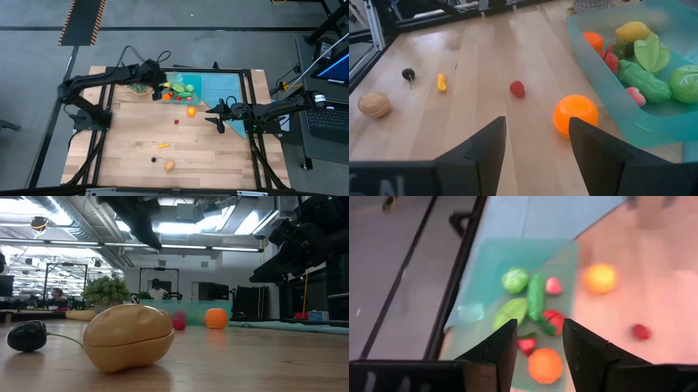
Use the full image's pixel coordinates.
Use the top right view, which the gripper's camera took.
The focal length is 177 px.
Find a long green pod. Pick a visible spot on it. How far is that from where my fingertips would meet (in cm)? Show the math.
Where the fingertips would meet: at (540, 126), depth ≈ 10.9 cm
Long green pod: at (644, 79), depth ≈ 24.1 cm
Ahead = object depth - fingertip depth = 24.1 - 10.9 = 13.2 cm
Right of the fingertips ≈ 15.7 cm
Down from the fingertips ≈ -4.2 cm
Total distance = √(ahead² + right² + down²) = √(13.2² + 15.7² + (-4.2)²) = 20.9 cm
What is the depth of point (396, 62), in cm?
44.9
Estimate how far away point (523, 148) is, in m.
0.23
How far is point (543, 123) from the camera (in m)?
0.25
